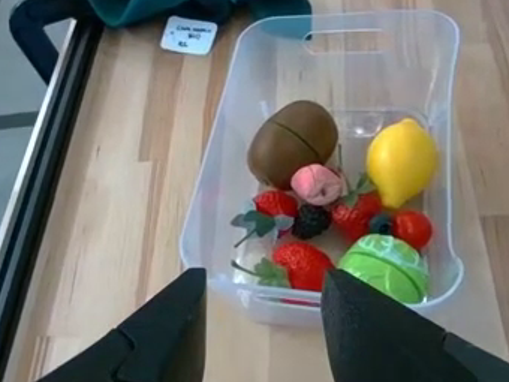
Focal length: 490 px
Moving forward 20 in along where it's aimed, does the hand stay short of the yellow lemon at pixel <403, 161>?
No
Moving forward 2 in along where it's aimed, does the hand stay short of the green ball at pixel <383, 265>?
Yes
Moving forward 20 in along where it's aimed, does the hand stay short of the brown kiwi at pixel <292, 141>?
No
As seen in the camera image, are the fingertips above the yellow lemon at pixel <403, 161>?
No
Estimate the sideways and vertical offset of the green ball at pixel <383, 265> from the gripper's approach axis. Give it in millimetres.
68 mm right, then 55 mm down
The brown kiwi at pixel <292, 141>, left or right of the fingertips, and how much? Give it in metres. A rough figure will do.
0.03 m right
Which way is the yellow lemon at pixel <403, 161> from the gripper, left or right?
Right
